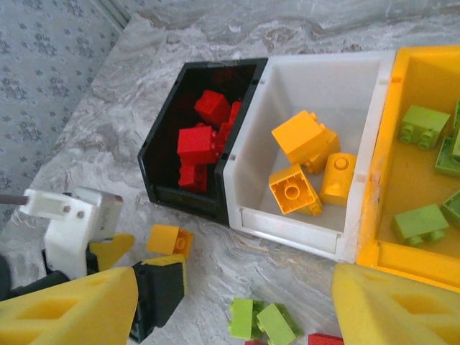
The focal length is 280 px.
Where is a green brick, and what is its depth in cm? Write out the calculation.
Position in the image: (417, 226)
Edge pixels: (415, 209), (424, 240)
Span in pixels = sqrt((424 - 415)^2 + (240 - 209)^2) = 32 px
Actual span ≈ 2.4 cm
Distance from the camera = focal length * actual span / span in pixels = 280 * 2.4 / 32 = 21.0 cm
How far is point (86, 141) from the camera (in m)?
0.53
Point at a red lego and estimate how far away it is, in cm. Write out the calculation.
Position in the image: (213, 107)
Edge pixels: (203, 118), (224, 97)
Span in pixels = sqrt((224 - 203)^2 + (118 - 97)^2) = 30 px
Actual span ≈ 4.0 cm
Distance from the camera = focal length * actual span / span in pixels = 280 * 4.0 / 30 = 37.3 cm
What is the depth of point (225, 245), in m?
0.32
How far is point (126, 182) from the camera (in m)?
0.43
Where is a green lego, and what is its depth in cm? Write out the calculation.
Position in the image: (422, 123)
Edge pixels: (416, 144), (429, 109)
Span in pixels = sqrt((429 - 416)^2 + (144 - 109)^2) = 37 px
Actual span ≈ 3.2 cm
Distance from the camera = focal length * actual span / span in pixels = 280 * 3.2 / 37 = 24.2 cm
